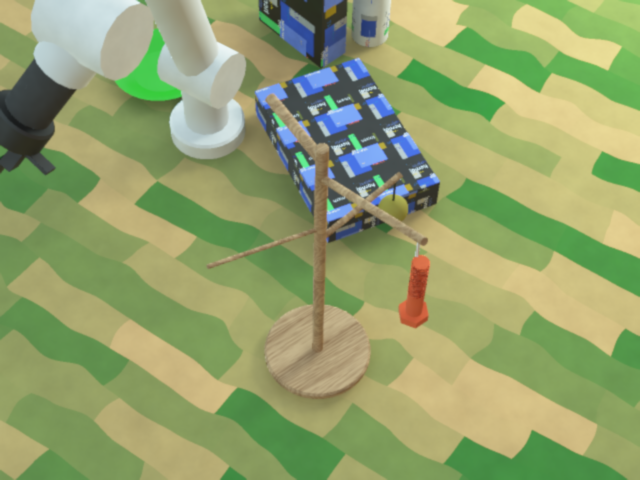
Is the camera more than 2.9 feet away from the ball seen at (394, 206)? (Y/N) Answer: Y
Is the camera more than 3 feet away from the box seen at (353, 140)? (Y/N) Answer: Y
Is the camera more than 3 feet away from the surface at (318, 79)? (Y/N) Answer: Y
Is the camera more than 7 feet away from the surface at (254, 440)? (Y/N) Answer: N
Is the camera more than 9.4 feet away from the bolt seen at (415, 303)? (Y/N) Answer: N
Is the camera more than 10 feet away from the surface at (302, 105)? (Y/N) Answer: N
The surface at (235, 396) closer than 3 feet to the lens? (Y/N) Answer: N
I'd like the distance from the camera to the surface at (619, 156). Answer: approximately 6.2 feet
